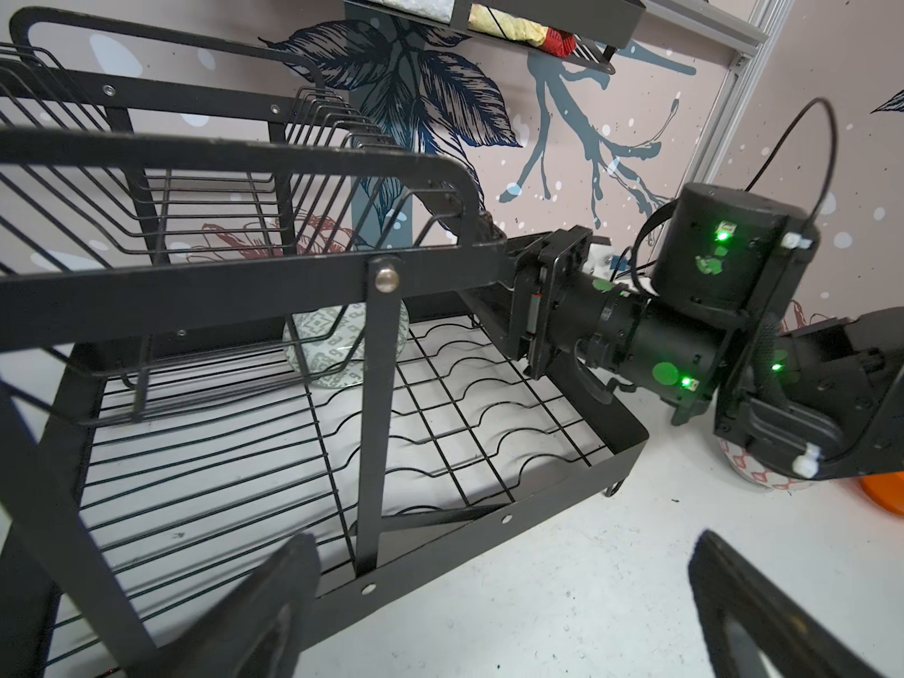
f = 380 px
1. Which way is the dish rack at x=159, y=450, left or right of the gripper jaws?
left
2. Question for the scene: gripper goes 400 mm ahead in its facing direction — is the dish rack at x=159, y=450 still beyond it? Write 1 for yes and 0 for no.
0
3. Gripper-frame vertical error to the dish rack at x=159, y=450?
down: 122 mm
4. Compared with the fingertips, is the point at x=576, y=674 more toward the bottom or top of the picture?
bottom
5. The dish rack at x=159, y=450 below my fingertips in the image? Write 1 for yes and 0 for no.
0
